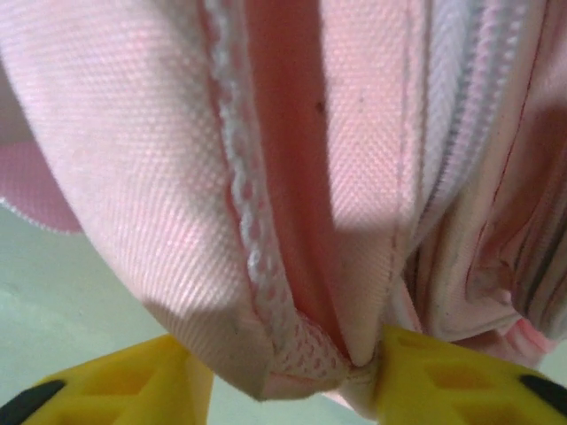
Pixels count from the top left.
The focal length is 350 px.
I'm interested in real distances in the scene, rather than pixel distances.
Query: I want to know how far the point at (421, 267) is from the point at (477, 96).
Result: roughly 2.0 inches
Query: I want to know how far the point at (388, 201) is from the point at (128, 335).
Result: roughly 4.0 inches
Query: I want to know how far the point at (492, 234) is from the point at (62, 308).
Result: roughly 5.0 inches
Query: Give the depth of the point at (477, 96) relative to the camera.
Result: roughly 2.4 inches
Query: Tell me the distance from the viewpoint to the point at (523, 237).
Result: roughly 3.8 inches
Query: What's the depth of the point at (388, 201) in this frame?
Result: roughly 2.5 inches
